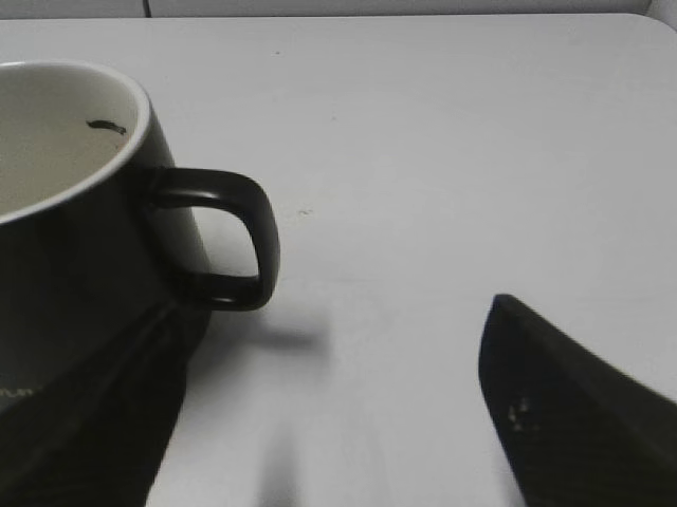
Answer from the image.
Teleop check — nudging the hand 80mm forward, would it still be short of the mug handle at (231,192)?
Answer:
No
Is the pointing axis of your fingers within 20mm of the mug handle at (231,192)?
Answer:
No
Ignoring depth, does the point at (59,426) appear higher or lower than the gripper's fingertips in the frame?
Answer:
Lower
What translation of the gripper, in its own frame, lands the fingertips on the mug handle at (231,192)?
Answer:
Left: 28mm / up: 25mm / forward: 36mm
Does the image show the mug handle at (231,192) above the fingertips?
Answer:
Yes
